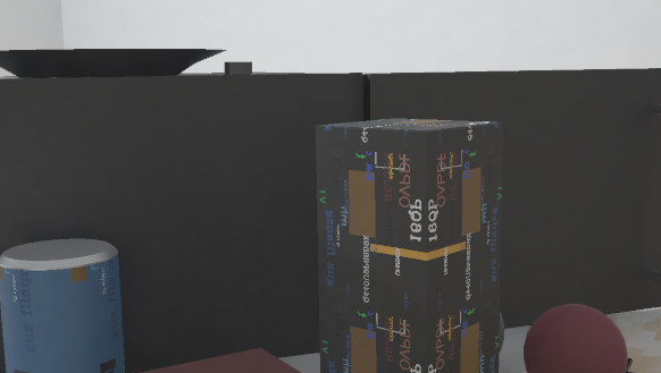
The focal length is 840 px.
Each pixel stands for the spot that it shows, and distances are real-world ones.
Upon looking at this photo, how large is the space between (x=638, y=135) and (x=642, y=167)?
29 millimetres

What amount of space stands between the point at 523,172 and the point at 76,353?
0.379 meters

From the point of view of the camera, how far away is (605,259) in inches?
29.04

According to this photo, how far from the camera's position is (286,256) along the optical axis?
0.647 meters

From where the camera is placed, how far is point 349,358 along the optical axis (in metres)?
0.459

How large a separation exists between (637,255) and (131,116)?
0.455m

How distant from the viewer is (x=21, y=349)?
1.705ft

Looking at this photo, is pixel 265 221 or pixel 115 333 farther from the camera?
pixel 265 221

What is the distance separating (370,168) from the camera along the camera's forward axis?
0.434 metres

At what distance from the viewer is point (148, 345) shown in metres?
0.621

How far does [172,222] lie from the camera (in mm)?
615

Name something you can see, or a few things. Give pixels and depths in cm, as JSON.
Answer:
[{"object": "ball", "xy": [575, 354], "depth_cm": 52.6}, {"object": "box", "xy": [409, 294], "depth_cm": 42.6}]

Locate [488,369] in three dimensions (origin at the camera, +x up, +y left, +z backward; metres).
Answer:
(-0.102, -0.089, -0.470)

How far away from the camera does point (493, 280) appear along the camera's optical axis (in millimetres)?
465

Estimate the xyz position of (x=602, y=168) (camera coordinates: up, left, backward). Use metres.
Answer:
(0.016, -0.234, -0.724)

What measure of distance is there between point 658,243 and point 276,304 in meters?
0.355
